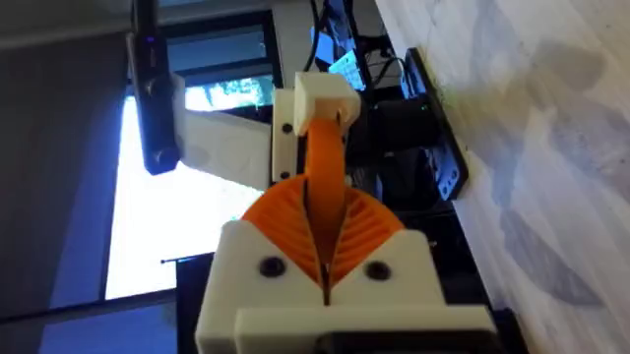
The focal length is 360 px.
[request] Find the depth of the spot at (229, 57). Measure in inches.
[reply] 57
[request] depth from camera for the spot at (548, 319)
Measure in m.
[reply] 0.28
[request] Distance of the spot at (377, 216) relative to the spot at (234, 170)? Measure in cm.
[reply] 18
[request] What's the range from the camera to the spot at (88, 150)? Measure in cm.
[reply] 132
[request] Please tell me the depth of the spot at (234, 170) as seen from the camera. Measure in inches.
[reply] 12
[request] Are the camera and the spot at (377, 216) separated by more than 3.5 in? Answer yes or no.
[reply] yes
